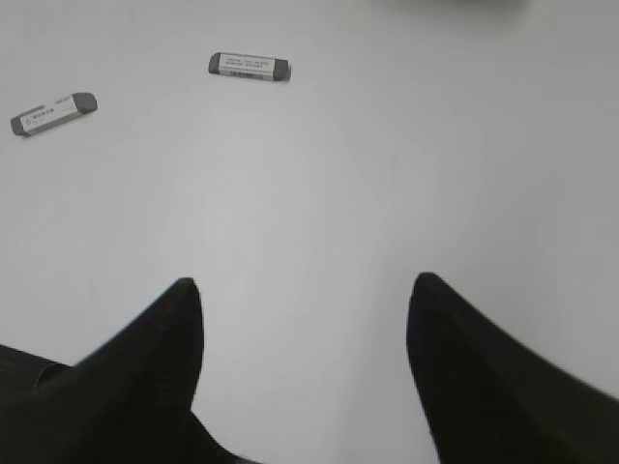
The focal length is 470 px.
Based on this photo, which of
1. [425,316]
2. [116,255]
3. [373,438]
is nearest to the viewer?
[425,316]

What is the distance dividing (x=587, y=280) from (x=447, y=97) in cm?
17.2

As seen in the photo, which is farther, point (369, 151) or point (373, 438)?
point (369, 151)

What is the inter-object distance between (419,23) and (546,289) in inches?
8.99

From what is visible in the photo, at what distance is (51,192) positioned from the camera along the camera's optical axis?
1.227 feet

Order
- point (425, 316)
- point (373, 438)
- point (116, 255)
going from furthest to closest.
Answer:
point (116, 255) > point (373, 438) > point (425, 316)

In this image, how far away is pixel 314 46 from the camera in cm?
38.5

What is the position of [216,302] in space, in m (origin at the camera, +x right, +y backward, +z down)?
(-0.071, -0.356, 0.066)

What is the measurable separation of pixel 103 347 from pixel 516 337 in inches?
12.80

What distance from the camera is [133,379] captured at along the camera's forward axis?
78 mm

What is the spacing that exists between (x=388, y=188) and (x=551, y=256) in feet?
0.425

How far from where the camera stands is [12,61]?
1.285 ft

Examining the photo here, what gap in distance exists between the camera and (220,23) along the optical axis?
391 mm

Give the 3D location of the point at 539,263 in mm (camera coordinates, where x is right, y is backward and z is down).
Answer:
(168, -352, 36)

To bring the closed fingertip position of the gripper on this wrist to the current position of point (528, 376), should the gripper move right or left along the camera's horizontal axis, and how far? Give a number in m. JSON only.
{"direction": "right", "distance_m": 0.035}

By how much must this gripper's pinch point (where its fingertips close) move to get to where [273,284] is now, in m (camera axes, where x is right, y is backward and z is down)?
(-0.028, -0.236, 0.028)

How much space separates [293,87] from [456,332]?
319 millimetres

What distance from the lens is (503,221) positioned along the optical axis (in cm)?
35.8

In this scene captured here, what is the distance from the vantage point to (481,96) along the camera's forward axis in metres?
0.374

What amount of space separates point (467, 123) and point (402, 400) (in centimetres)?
21.4

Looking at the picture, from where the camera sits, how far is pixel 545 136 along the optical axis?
367 millimetres

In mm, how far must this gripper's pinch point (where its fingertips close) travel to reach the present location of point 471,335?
45

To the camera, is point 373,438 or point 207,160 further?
point 207,160

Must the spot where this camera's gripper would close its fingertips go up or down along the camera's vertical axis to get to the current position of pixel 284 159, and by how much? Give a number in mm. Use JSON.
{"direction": "up", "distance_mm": 68}

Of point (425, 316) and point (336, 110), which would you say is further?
point (336, 110)

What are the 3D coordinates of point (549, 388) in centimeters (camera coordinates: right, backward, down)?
(3.6, -7.2, 2.6)

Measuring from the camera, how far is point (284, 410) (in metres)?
0.342
